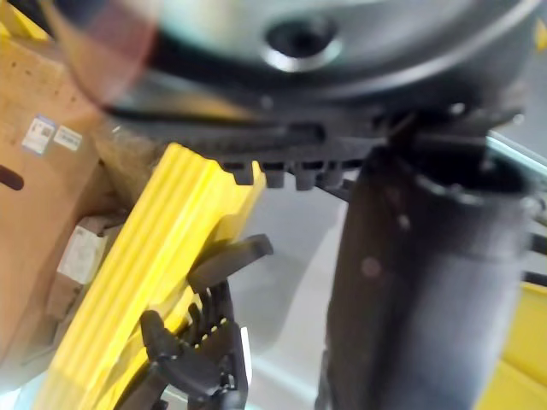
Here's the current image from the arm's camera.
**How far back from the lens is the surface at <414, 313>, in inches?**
1.9 in.

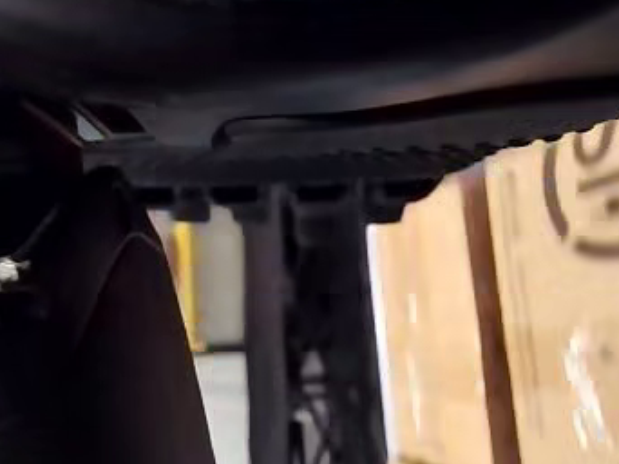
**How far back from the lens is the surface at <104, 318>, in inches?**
2.3 in.

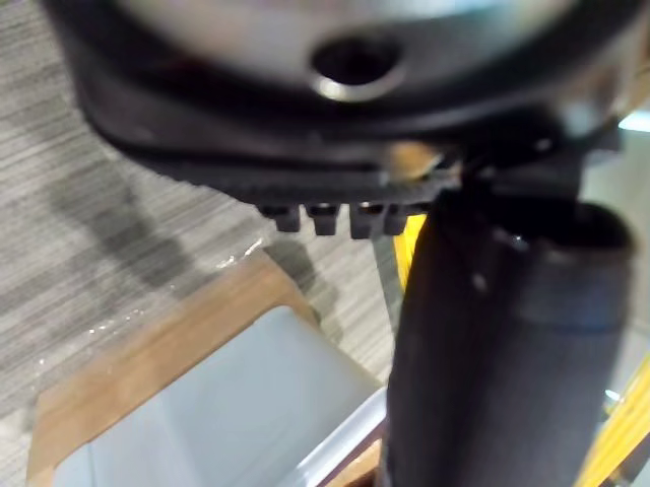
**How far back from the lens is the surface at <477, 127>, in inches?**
1.8 in.

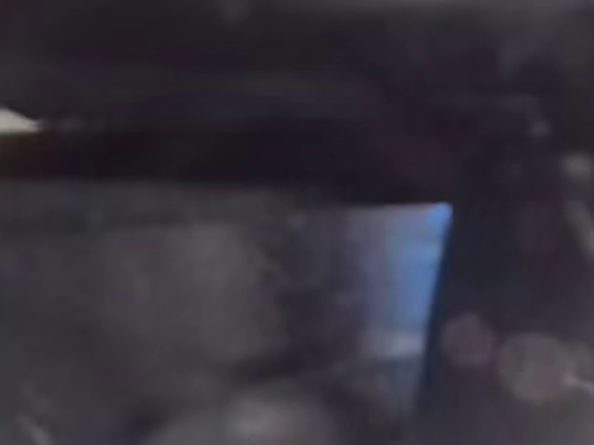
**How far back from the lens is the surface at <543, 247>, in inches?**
1.7 in.

